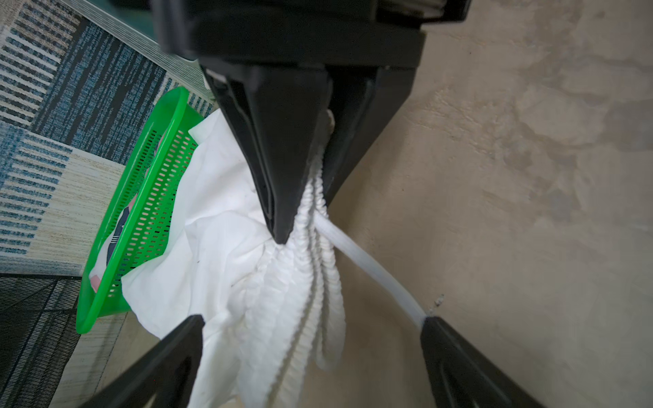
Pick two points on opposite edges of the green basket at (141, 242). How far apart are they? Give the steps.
Real span ≈ 30.1 cm
Edges: (99, 316), (187, 105)
Span in the image = √((187 - 99)² + (316 - 105)²) = 229 px
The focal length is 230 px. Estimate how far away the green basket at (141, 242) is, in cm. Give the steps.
Distance from the camera = focal length · real span / span in the image = 230 · 30.1 / 229 = 30.2 cm
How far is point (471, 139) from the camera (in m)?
0.15
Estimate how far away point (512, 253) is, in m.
0.12
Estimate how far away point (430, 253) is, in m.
0.15
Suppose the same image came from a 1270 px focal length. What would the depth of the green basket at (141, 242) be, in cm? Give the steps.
Distance from the camera = focal length · real span / span in the image = 1270 · 30.1 / 229 = 166.9 cm
